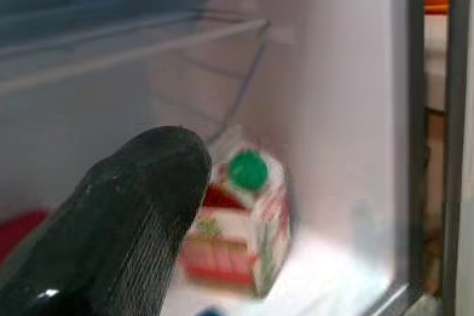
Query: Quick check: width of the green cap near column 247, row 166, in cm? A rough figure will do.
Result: 3 cm.
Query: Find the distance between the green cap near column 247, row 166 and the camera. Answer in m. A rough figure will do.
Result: 0.36 m.
